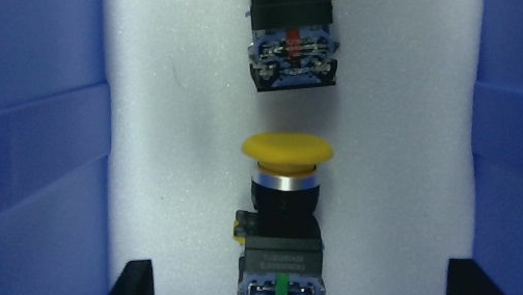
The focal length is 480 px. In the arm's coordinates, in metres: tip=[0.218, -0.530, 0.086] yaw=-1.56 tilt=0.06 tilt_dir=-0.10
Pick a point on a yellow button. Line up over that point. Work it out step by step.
Yellow button: pixel (279, 152)
Spot straight below the gripper: (297, 230)
Error right in the picture ≈ -0.007 m
Error up in the picture ≈ 0.033 m
Picture right, in the arm's axes = (cos(yaw), sin(yaw)) = (cos(-1.56), sin(-1.56)) = (0.011, -1.000)
Picture up, in the arm's axes = (-sin(yaw), cos(yaw)) = (1.000, 0.011)
Move = error right * picture right + error up * picture up = -0.007 * (0.011, -1.000) + 0.033 * (1.000, 0.011) = (0.033, 0.007) m
Goal = tip + move = (0.218, -0.530) + (0.033, 0.007) = (0.251, -0.523) m
Distance to move = sqrt(0.033^2 + 0.007^2) = 0.034 m
Lined up before the move (within 0.02 m)? 0.034 >= 0.02, so no
